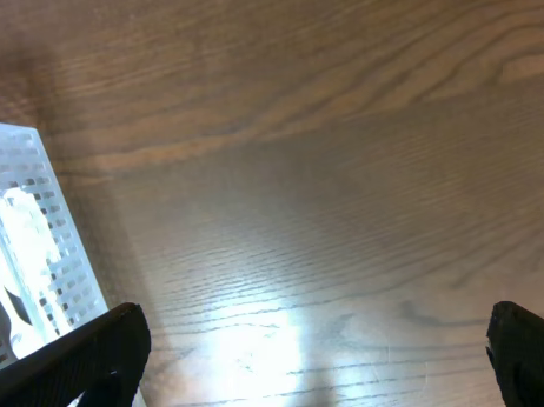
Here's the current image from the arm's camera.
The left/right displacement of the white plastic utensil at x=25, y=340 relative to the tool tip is 11.0 inches left.
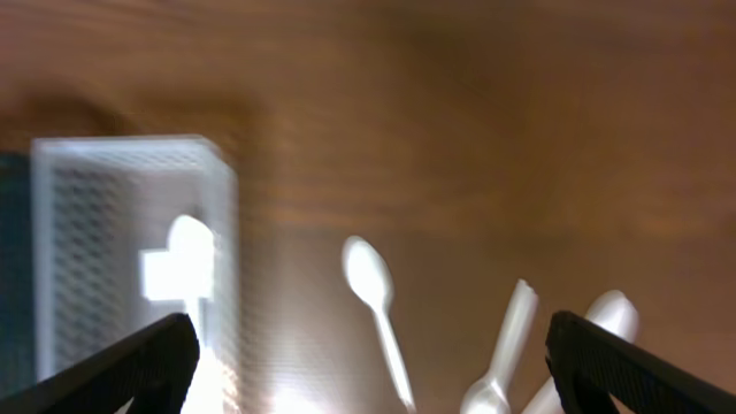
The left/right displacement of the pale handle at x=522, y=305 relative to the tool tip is 6.3 inches right.
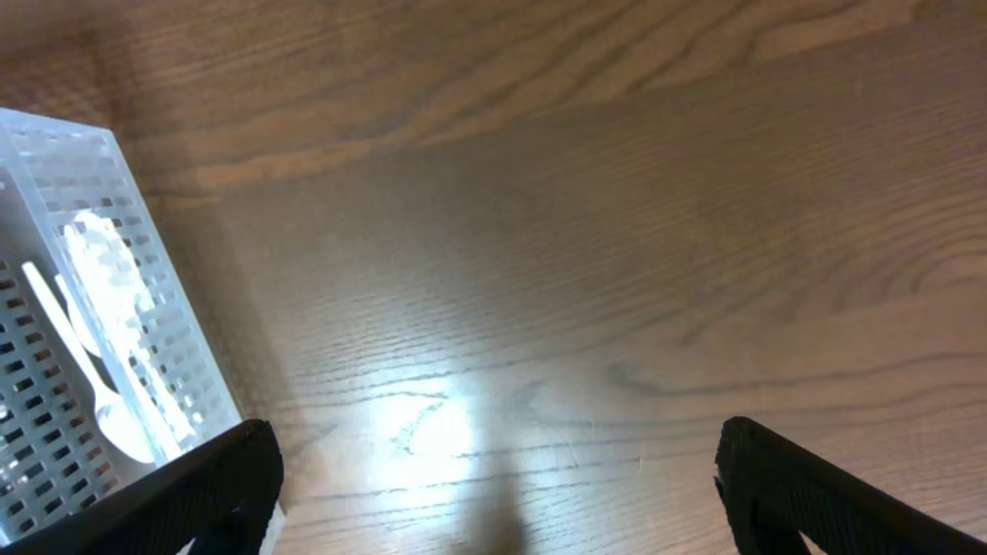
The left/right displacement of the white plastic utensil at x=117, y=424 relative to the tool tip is 10.9 inches left.
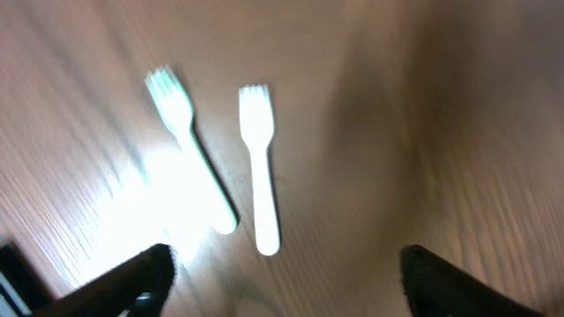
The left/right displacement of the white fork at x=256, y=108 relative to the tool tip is 1.0 inches left.
